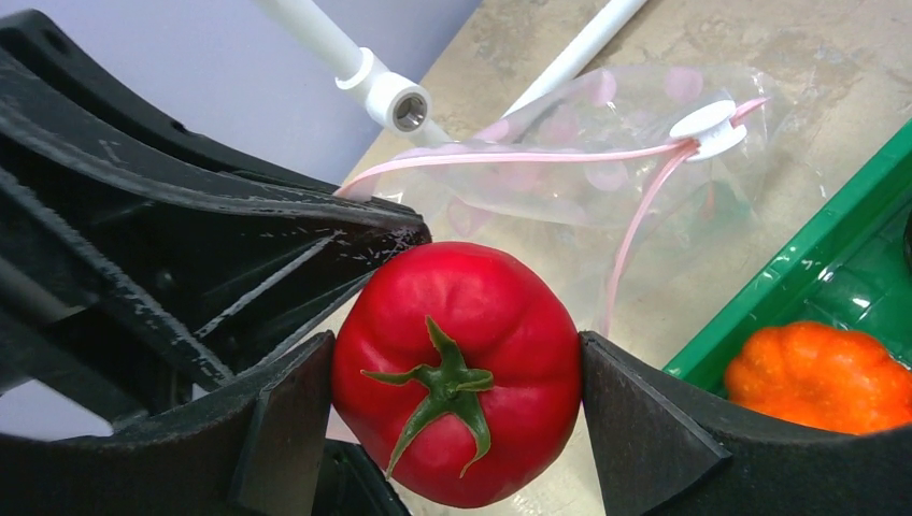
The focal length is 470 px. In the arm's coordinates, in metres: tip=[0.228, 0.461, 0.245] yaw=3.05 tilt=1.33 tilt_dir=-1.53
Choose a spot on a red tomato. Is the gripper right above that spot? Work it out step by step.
Red tomato: at (457, 382)
Where the gripper would land: (458, 346)
Offset right in the picture ≈ 0.012 m
Offset up in the picture ≈ -0.017 m
Picture right, in the arm's axes = (cos(yaw), sin(yaw)) = (cos(3.05), sin(3.05)) = (-0.996, 0.091)
Picture up, in the arm's axes = (-sin(yaw), cos(yaw)) = (-0.091, -0.996)
Move = offset right * picture right + offset up * picture up = 0.012 * (-0.996, 0.091) + (-0.017) * (-0.091, -0.996) = (-0.010, 0.018) m
New position = tip + move = (0.228, 0.461) + (-0.010, 0.018) = (0.218, 0.479) m
Length of the move = sqrt((-0.010)^2 + 0.018^2) = 0.021 m
Lined up (within 0.02 m)? 0.021 >= 0.02, so no
